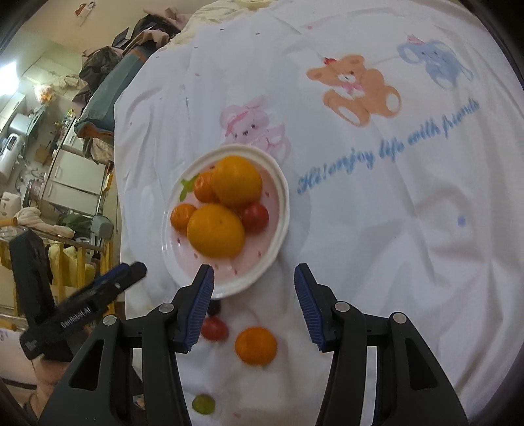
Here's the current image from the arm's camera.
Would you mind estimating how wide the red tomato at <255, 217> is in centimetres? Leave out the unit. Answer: 3
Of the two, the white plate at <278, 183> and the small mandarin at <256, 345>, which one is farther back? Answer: white plate
